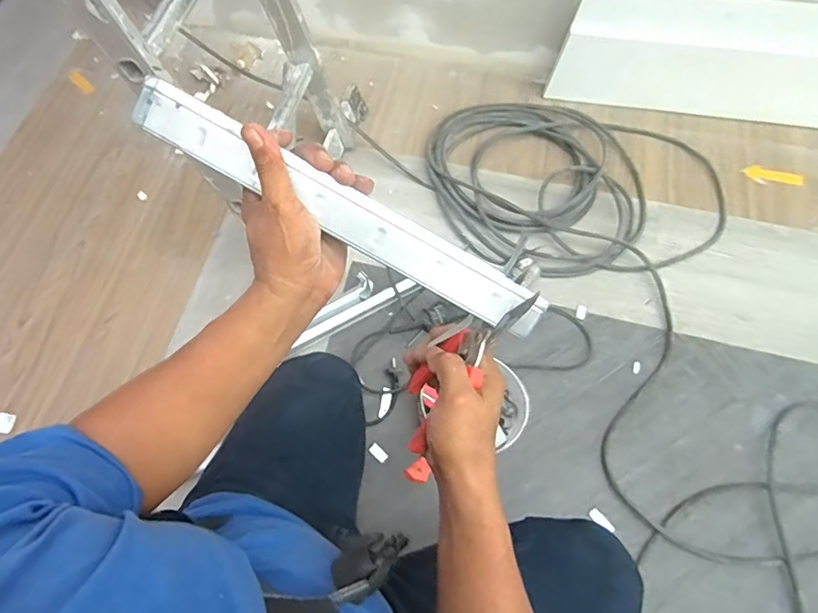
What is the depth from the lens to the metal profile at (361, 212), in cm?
39.3
